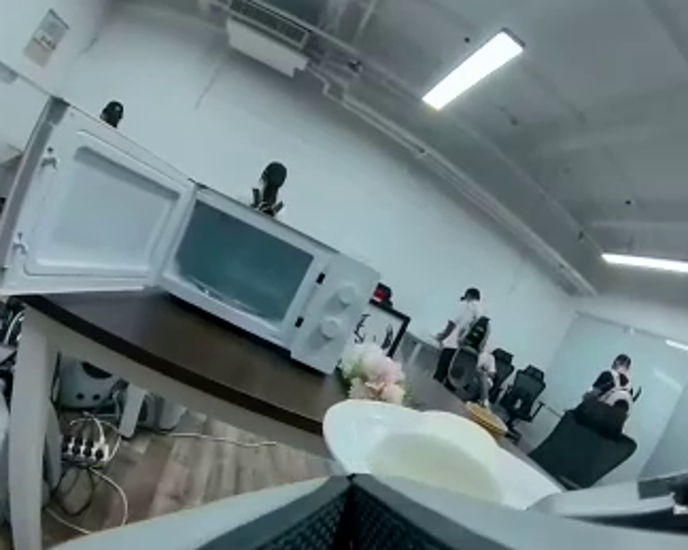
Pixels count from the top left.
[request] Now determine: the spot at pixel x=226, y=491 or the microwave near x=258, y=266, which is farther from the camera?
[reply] The spot at pixel x=226, y=491.
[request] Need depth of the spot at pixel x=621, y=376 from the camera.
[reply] 2.60 m.
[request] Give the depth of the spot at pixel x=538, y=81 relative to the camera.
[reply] 2.80 m.
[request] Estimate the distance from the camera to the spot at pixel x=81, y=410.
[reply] 1.05 m.
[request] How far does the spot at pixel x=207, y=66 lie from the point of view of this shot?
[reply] 3.46 m.
